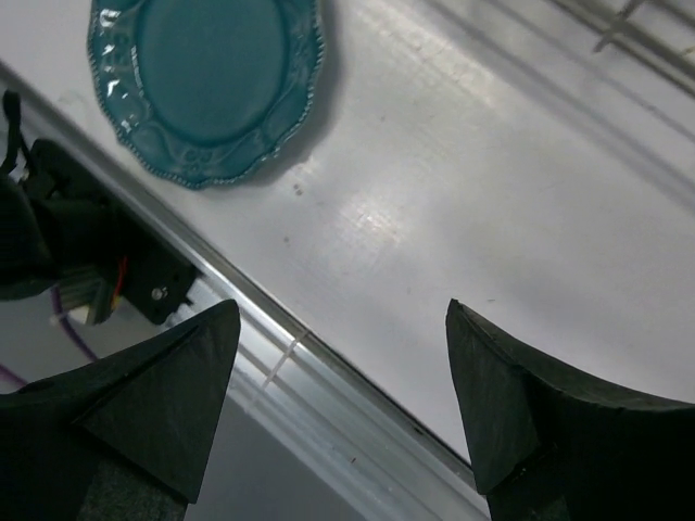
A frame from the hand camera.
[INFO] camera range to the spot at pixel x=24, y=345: 44.6 cm
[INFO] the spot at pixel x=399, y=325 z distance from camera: 32.2 cm
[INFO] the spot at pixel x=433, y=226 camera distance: 30.1 cm
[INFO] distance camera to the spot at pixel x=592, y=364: 28.6 cm
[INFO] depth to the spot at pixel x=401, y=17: 28.4 cm
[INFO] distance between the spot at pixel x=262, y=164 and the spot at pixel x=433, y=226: 13.1 cm
